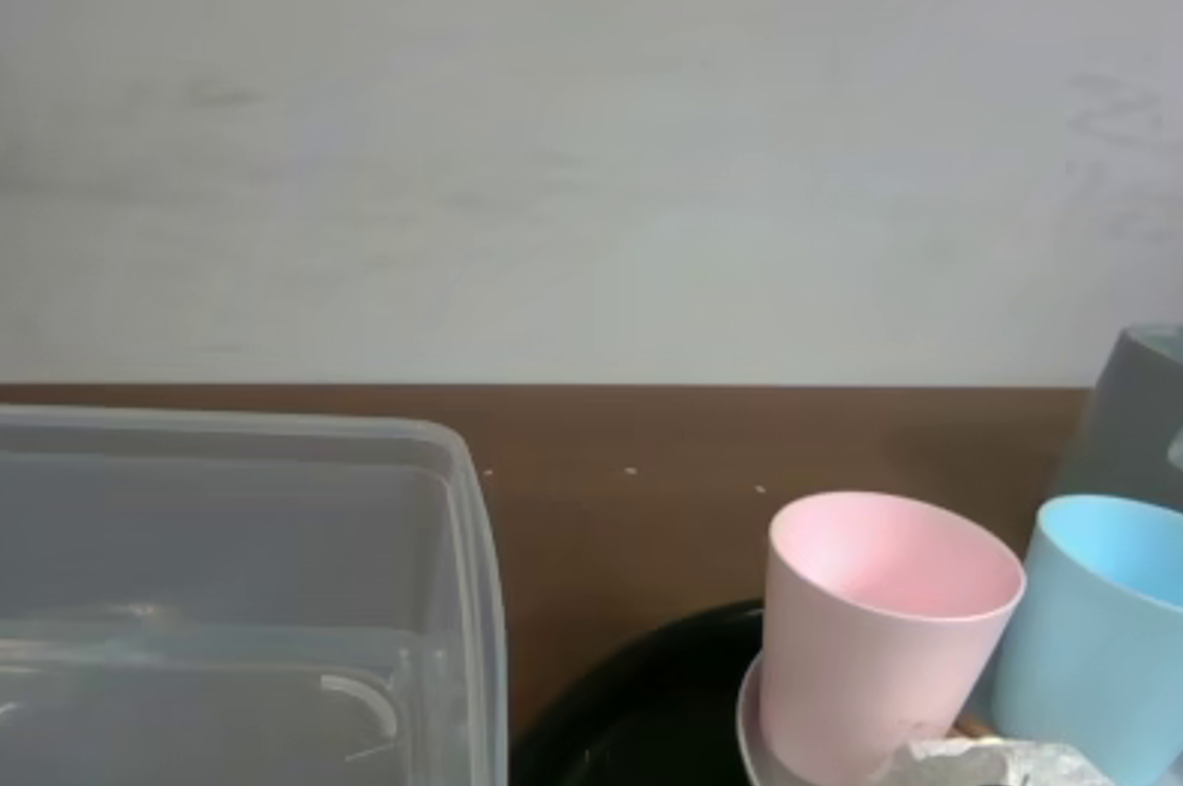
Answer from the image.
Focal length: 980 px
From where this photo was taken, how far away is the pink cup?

Somewhere near 29.1 cm.

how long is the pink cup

I'd guess 10.2 cm.

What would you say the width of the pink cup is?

roughly 6.8 cm

